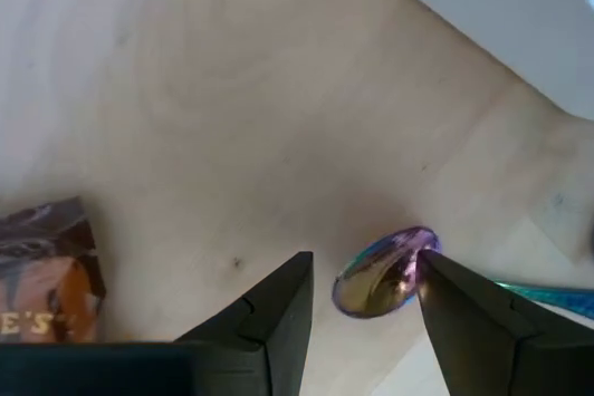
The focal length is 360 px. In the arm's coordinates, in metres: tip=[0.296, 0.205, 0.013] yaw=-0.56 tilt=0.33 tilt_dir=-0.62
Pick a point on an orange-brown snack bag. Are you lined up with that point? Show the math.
Orange-brown snack bag: at (30, 272)
Going straight down, the gripper lands at: (341, 236)
Error right in the image ≈ -0.080 m
Error up in the image ≈ 0.016 m, ignoring height (the point only appears below the landing spot because of the viewpoint)
Image right, in the arm's axes = (cos(yaw), sin(yaw)) = (cos(-0.56), sin(-0.56)) = (0.847, -0.531)
Image up, in the arm's axes = (-sin(yaw), cos(yaw)) = (0.531, 0.847)
Move = error right × image right + error up × image up = -0.080 × (0.847, -0.531) + 0.016 × (0.531, 0.847) = (-0.059, 0.056) m
Target = tip + move = (0.296, 0.205) + (-0.059, 0.056) = (0.237, 0.261) m
Length of the move = √((-0.059)² + 0.056²) = 0.081 m
Lined up (within 0.02 m)? 0.081 ≥ 0.02, so no
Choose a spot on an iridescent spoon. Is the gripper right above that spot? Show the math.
Iridescent spoon: at (384, 278)
Going straight down, the gripper lands at: (341, 236)
Error right in the image ≈ 0.008 m
Error up in the image ≈ -0.007 m
Image right, in the arm's axes = (cos(yaw), sin(yaw)) = (cos(-0.56), sin(-0.56)) = (0.847, -0.531)
Image up, in the arm's axes = (-sin(yaw), cos(yaw)) = (0.531, 0.847)
Move = error right × image right + error up × image up = 0.008 × (0.847, -0.531) + (-0.007) × (0.531, 0.847) = (0.003, -0.010) m
Target = tip + move = (0.296, 0.205) + (0.003, -0.010) = (0.299, 0.195) m
Length of the move = √(0.003² + (-0.010)²) = 0.010 m
Lined up (within 0.02 m)? 0.010 < 0.02, so yes
